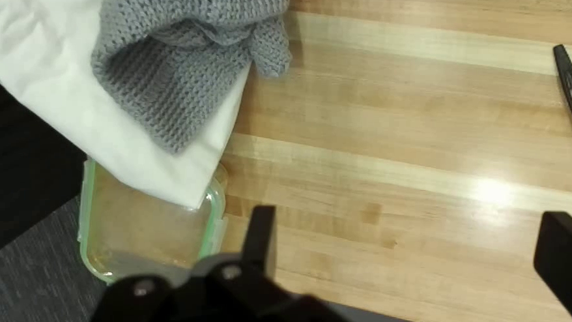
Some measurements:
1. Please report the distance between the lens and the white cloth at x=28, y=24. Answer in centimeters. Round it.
37
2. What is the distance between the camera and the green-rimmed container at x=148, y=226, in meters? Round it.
0.54
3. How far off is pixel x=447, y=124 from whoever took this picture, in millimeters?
442
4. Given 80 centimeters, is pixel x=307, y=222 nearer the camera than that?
yes
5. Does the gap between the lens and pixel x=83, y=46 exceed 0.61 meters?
no
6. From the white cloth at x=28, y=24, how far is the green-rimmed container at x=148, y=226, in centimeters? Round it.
24
